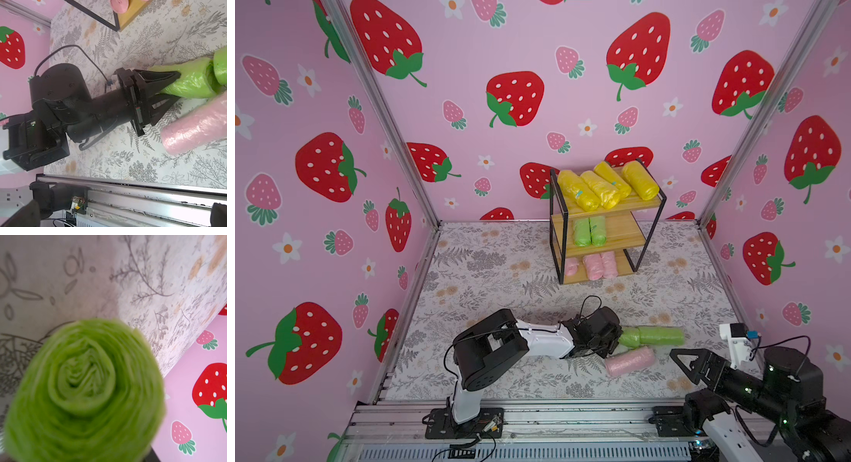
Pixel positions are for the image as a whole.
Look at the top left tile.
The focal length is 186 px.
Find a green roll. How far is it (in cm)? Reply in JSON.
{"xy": [191, 79], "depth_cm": 29.4}
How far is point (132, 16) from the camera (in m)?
0.487
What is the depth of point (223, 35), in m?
0.321
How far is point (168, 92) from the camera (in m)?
0.324
